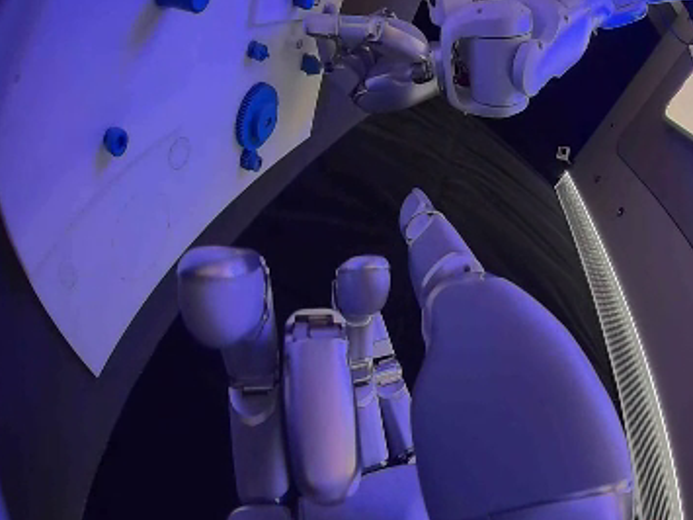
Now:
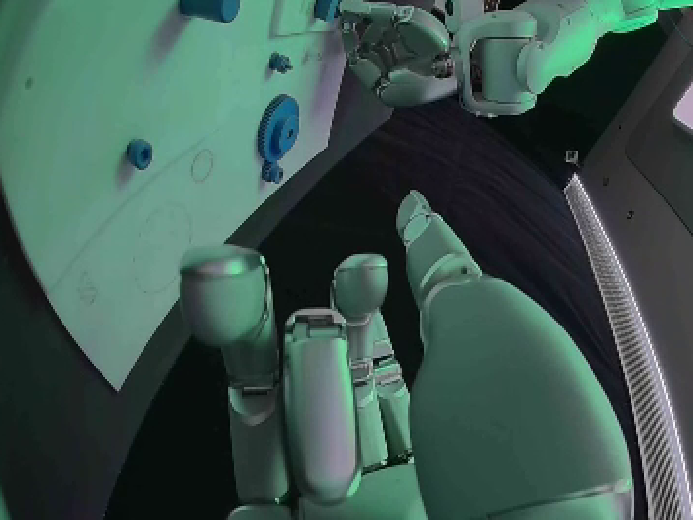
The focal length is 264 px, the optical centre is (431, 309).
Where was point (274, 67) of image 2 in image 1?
[252, 55]
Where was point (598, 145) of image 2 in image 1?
[590, 143]
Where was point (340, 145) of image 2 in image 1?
[324, 136]
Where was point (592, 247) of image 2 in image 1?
[582, 243]
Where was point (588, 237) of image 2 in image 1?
[578, 233]
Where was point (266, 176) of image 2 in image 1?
[245, 165]
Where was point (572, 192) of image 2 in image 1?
[563, 189]
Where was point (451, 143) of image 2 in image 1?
[441, 137]
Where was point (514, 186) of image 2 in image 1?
[504, 181]
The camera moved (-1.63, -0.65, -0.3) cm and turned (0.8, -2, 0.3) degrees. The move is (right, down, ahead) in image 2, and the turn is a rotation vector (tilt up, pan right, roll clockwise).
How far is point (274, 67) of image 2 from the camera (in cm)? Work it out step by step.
In image 1: (252, 55)
Lens distortion: too large to triangulate
Depth by eye ≈ 17.3 cm
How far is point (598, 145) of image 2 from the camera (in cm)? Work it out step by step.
In image 1: (590, 143)
Lens distortion: too large to triangulate
Depth by eye ≈ 225.5 cm
